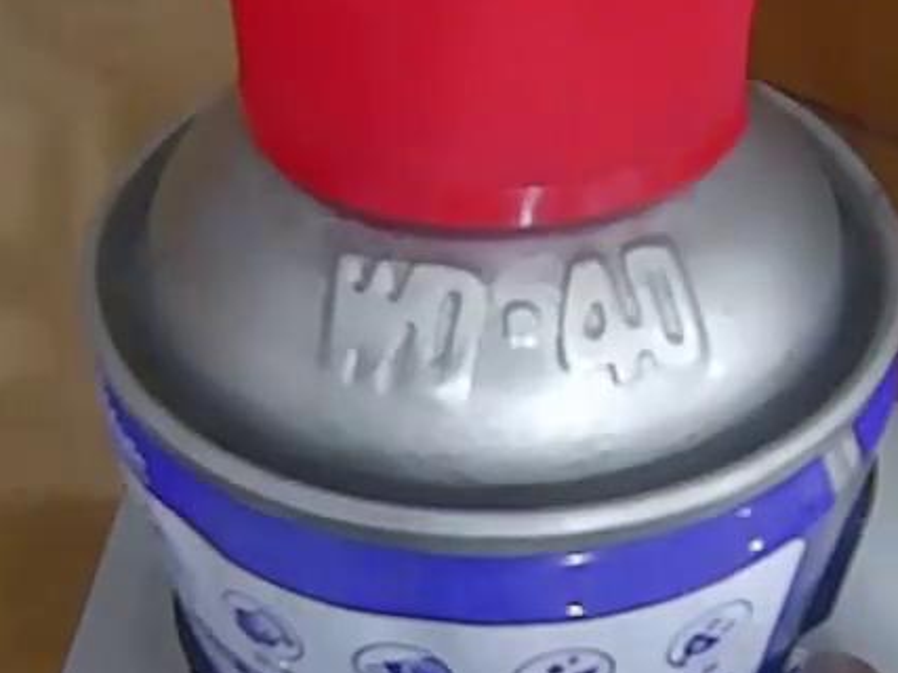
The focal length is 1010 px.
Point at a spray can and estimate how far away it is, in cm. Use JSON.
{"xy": [505, 335], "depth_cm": 6.3}
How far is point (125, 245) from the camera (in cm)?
7.7
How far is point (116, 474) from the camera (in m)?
0.219
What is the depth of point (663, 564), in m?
0.066
